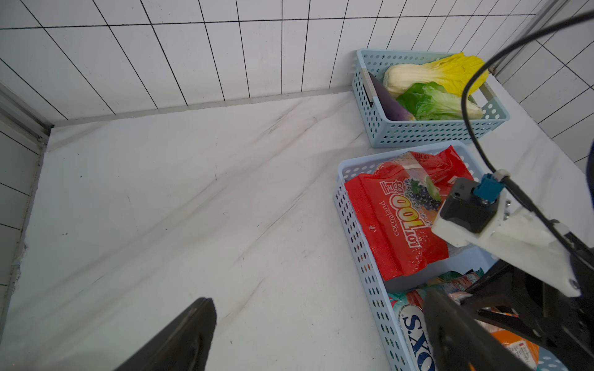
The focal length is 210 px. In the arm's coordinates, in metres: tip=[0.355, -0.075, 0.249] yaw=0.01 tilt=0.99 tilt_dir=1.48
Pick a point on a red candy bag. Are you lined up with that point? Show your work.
Red candy bag: at (397, 197)
Going straight down, the gripper lands at: (283, 309)
Error right in the image ≈ 0.126 m
Error up in the image ≈ 0.111 m
Image right, in the arm's axes = (cos(yaw), sin(yaw)) = (cos(0.01), sin(0.01)) = (1.000, 0.010)
Image up, in the arm's axes = (-sin(yaw), cos(yaw)) = (-0.010, 1.000)
Move = error right × image right + error up × image up = 0.126 × (1.000, 0.010) + 0.111 × (-0.010, 1.000) = (0.125, 0.112) m
Target = tip + move = (0.355, -0.075) + (0.125, 0.112) = (0.480, 0.037) m
Distance to move = √(0.125² + 0.112²) = 0.168 m
Lined up (within 0.02 m)? 0.168 ≥ 0.02, so no
